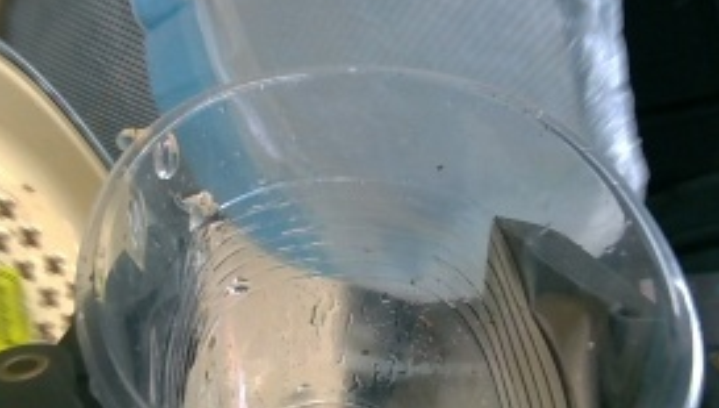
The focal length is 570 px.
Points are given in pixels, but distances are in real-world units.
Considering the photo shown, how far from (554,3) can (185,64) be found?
0.115 m

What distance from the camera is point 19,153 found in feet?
0.560

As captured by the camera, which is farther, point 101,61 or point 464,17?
point 101,61

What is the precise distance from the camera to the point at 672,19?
5.155 feet

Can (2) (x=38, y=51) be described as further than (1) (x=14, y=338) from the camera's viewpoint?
Yes

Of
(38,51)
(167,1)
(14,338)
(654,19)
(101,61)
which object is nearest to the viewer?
(14,338)

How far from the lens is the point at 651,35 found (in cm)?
158.1

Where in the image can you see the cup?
[380, 301]

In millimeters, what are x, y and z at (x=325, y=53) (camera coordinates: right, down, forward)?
(-11, -45, 175)

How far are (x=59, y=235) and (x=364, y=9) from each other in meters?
0.124

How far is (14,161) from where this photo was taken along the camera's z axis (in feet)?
0.561

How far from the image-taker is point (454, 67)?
0.168 meters

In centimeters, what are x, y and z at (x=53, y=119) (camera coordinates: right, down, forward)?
(-9.3, -2.6, 16.6)

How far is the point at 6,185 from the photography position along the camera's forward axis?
170 millimetres

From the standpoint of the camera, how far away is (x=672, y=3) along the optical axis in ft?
5.178

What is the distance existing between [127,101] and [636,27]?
5.383 ft

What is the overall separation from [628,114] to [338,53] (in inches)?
3.47

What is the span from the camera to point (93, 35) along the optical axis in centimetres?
24.0
